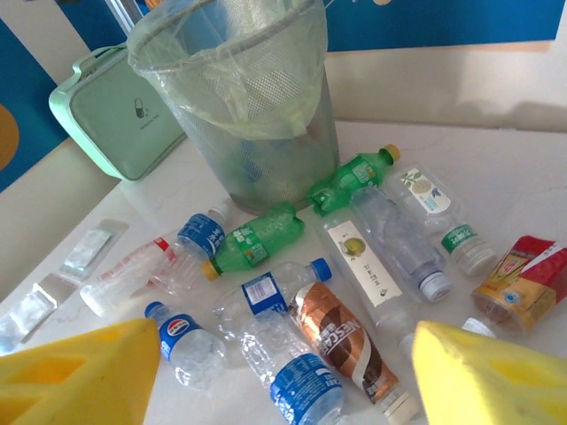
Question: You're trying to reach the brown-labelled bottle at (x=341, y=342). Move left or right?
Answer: Right

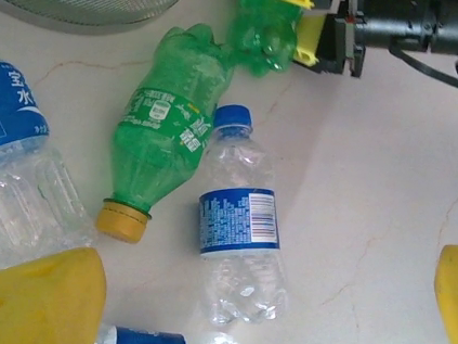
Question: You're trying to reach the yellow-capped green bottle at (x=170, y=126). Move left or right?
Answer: Left

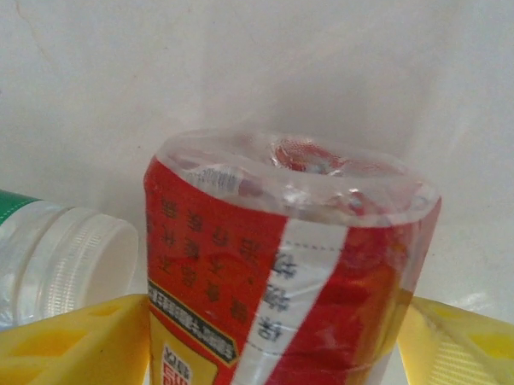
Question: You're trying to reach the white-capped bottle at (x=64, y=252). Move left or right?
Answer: Left

